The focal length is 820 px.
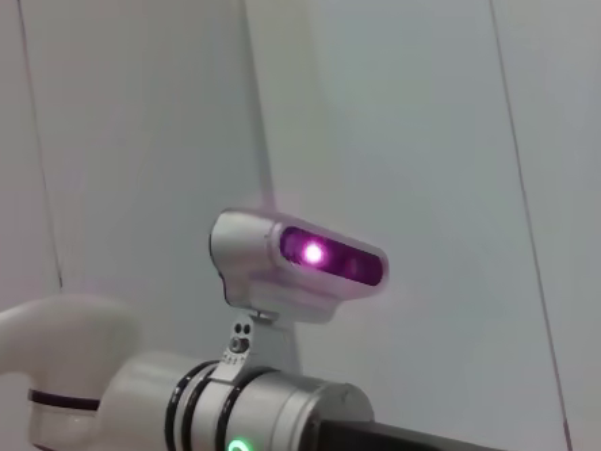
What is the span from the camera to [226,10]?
4.580 feet

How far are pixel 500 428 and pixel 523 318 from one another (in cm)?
13.1

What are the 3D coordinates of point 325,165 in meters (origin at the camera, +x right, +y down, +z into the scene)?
(0.034, -0.081, 1.115)

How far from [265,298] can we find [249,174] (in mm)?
926

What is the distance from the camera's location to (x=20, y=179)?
131.5cm

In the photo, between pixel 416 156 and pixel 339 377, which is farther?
pixel 339 377

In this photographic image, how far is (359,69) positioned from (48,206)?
603 millimetres

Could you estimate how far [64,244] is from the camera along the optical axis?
1.324 metres

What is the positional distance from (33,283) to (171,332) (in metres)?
0.224

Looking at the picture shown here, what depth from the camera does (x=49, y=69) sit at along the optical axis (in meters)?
1.331

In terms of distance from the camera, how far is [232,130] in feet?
4.557

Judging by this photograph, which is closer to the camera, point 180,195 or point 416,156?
point 416,156

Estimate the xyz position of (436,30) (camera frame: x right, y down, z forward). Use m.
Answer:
(0.132, -0.189, 0.798)

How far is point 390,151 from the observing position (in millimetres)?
923

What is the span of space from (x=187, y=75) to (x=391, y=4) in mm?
580

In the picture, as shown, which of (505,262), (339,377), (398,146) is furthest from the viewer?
(339,377)

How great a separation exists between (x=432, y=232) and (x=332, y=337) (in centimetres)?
37.7

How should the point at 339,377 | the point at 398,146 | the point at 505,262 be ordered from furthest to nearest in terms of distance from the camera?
the point at 339,377, the point at 398,146, the point at 505,262

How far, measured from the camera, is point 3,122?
4.308 ft

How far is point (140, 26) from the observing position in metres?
1.364

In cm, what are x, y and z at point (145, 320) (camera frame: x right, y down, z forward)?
(-25.1, 15.4, 134.6)

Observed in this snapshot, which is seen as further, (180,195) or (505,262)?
(180,195)

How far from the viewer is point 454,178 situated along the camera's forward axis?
806 millimetres
